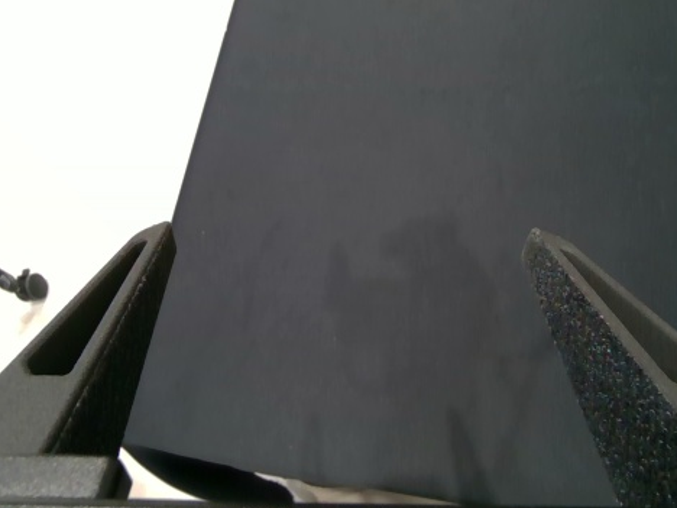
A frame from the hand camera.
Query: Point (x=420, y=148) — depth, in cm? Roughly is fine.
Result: I'd estimate 42 centimeters.
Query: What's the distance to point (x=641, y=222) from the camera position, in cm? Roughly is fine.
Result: Approximately 36 centimeters.
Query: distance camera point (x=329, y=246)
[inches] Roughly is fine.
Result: Roughly 16 inches from the viewpoint.
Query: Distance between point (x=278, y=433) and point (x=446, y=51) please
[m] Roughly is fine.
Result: Close to 0.38 meters.
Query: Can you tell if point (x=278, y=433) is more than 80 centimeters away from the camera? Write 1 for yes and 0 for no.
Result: 0
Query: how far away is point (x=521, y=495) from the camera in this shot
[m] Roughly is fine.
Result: The camera is 0.31 meters from point (x=521, y=495).
